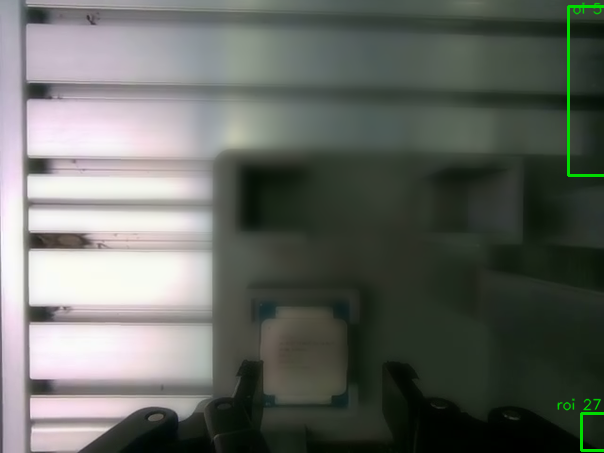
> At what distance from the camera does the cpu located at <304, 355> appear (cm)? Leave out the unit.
18.2
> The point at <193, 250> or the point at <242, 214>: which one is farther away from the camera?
point at <193, 250>
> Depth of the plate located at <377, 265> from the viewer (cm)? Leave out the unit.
19.6
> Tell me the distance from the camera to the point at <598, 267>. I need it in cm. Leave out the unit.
20.0
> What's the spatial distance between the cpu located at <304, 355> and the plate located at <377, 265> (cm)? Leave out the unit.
5.9
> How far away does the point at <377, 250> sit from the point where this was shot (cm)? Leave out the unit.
19.6
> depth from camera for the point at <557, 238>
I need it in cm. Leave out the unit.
18.9
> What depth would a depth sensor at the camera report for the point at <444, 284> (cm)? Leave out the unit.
19.8
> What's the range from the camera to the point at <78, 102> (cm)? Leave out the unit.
19.7
